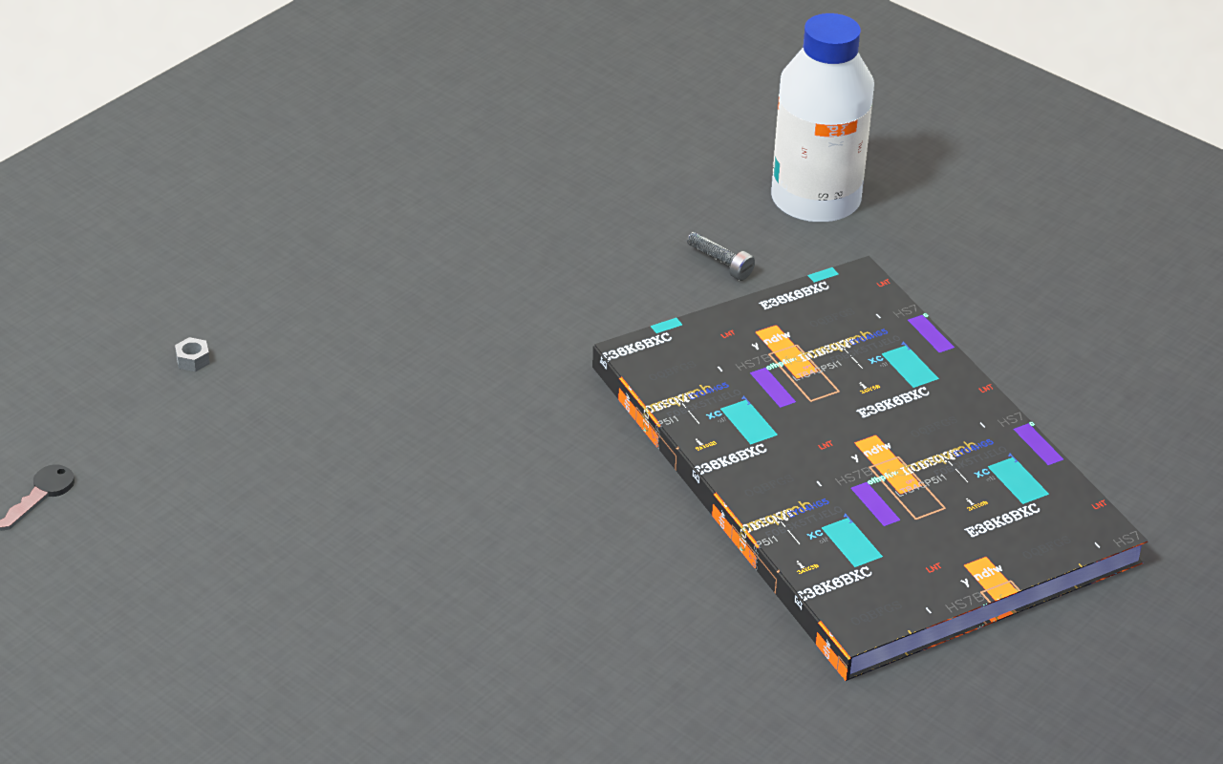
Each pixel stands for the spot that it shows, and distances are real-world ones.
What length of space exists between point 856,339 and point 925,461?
0.319 ft

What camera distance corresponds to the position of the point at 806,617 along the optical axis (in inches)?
46.56

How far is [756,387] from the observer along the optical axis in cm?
129.6

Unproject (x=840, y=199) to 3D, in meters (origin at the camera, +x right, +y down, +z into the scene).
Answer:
(0.128, -0.102, 1.422)

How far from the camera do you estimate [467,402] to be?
130.5cm

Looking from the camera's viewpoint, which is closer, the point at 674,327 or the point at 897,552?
the point at 897,552

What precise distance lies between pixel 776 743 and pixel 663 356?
9.94 inches

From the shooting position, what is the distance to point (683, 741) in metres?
1.135

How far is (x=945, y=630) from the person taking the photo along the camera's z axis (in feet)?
3.884

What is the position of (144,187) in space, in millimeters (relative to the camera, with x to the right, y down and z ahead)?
(-263, -110, 1437)

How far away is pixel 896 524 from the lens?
1222 millimetres

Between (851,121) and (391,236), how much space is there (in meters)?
0.261

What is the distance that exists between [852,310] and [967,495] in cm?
14.8

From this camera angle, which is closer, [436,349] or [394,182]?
[436,349]

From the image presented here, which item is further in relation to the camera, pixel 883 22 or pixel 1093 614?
pixel 883 22

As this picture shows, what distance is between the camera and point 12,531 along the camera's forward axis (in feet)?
4.019

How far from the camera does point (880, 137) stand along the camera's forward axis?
4.897 feet
